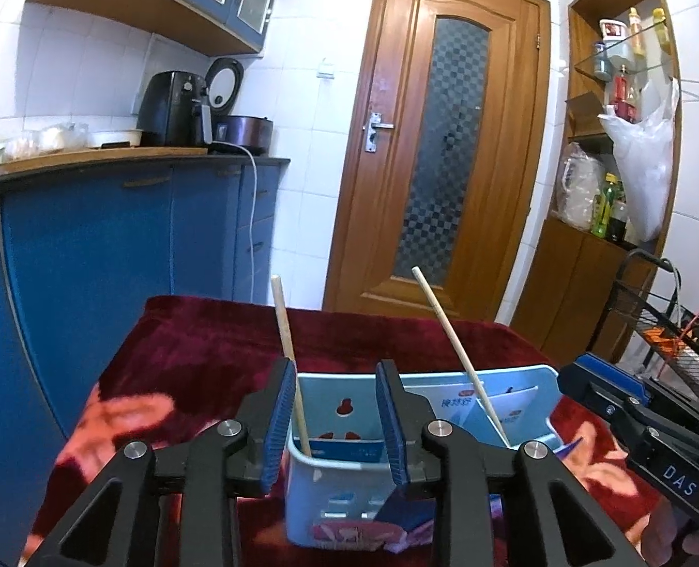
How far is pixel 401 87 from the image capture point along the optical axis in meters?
1.177

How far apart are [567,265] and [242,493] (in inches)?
47.01

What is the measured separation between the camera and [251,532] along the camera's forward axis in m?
0.158

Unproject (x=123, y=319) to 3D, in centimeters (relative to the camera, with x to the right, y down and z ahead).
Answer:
(-51.4, 8.3, 59.5)

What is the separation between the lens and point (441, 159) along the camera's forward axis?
50.18 inches

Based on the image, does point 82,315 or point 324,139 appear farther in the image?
point 324,139

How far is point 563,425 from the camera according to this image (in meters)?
0.287

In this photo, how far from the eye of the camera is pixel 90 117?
70.8cm

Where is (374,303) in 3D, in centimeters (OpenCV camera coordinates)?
(11.7, 9.5, 151.9)

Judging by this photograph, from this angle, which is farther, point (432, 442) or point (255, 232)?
point (255, 232)

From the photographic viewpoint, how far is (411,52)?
3.646 feet

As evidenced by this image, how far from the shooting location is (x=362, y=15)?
1.083m

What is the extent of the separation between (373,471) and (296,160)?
4.720ft

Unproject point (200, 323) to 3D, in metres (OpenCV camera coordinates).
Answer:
(-0.186, 0.050, 0.367)

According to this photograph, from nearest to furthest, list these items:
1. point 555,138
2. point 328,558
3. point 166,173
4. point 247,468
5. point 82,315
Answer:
point 247,468 < point 328,558 < point 82,315 < point 166,173 < point 555,138

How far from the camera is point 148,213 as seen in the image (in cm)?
61.4

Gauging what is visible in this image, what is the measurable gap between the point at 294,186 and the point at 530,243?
3.725ft

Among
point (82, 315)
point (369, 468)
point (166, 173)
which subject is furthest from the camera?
point (166, 173)

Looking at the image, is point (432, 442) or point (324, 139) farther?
point (324, 139)

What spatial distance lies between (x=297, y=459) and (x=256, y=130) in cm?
129.7

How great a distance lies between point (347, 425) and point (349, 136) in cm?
132.7

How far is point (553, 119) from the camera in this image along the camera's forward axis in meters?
1.108

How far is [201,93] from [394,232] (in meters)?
0.983
